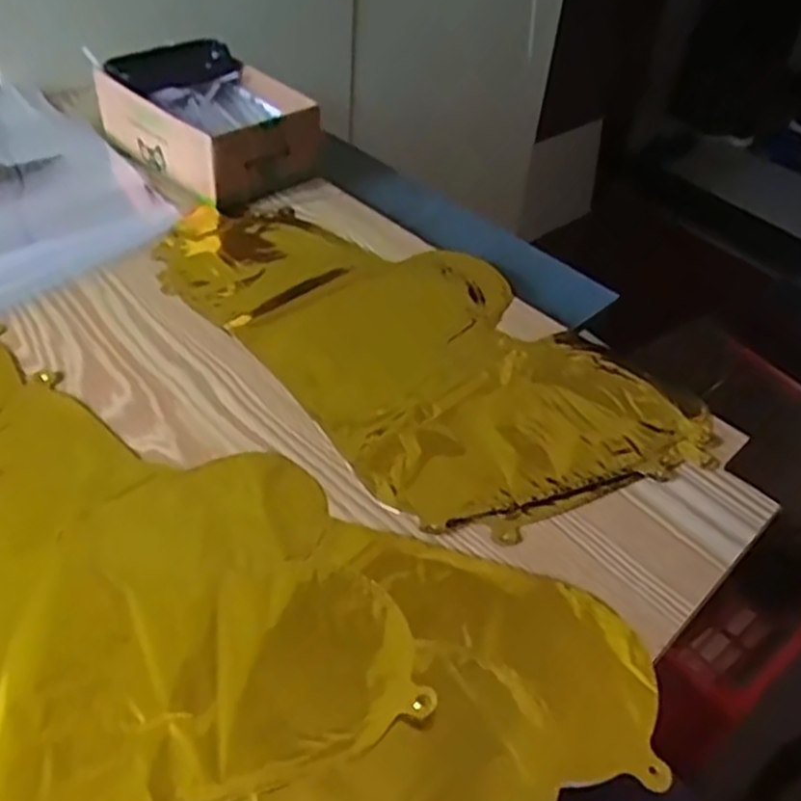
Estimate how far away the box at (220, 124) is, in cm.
72.0
